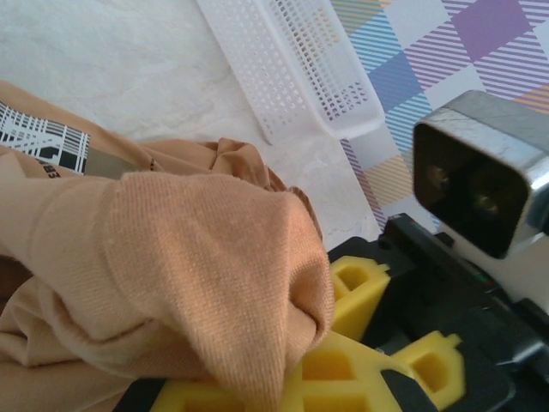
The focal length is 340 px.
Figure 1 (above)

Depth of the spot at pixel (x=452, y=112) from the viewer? About 10.8 centimetres
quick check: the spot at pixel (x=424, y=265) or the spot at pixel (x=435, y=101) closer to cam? The spot at pixel (x=424, y=265)
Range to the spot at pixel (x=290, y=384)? About 5.9 centimetres
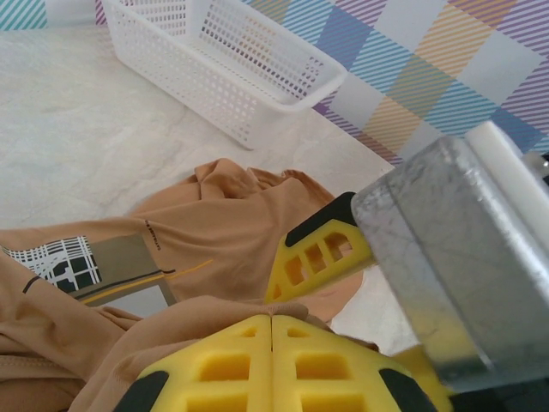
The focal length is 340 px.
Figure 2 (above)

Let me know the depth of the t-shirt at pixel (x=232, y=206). About 38.5 centimetres
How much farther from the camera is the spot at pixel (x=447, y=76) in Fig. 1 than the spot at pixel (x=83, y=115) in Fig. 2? 18.3 centimetres
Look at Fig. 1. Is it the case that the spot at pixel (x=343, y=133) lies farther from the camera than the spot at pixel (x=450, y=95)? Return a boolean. False
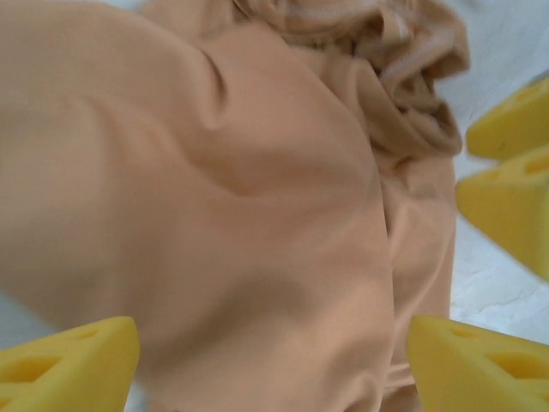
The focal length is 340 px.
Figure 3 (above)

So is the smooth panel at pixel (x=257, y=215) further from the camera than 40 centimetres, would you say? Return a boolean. False
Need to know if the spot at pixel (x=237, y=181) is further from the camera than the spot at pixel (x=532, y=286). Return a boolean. False
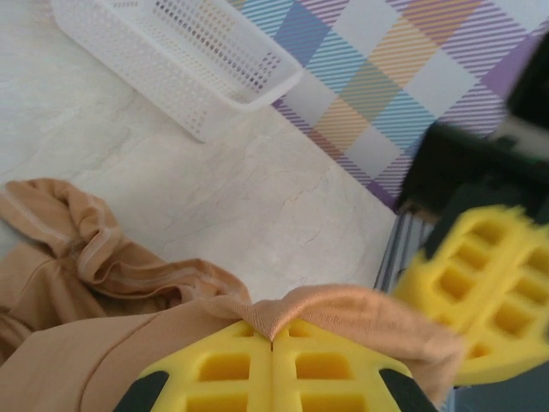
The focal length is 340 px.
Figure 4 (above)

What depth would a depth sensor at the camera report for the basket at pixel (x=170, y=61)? About 39.3 centimetres
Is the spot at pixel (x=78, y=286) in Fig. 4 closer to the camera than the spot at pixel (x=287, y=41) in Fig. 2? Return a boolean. True
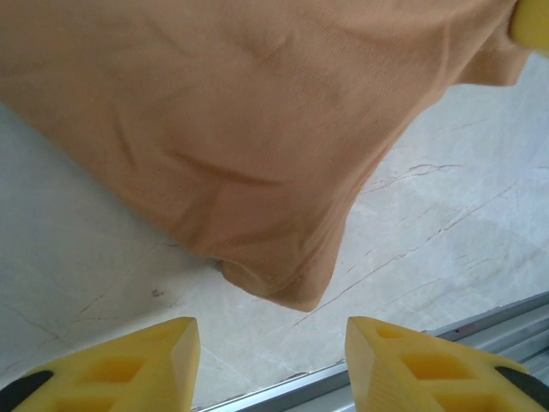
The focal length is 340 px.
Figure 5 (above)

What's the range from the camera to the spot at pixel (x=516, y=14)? About 10.0 centimetres
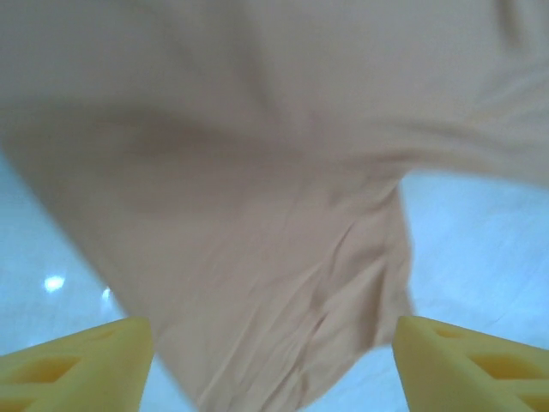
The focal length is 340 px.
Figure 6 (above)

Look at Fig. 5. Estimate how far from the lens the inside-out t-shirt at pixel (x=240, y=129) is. About 9.0 centimetres
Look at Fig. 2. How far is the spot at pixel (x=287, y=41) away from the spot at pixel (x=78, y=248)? About 49.8 centimetres
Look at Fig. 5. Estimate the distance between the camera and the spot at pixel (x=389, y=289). About 15.3 centimetres
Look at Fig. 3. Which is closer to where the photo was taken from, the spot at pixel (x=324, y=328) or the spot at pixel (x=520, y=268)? The spot at pixel (x=324, y=328)
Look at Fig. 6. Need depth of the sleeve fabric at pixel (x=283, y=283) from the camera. About 17.4 centimetres
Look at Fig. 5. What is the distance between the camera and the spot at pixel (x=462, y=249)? About 17.1 centimetres
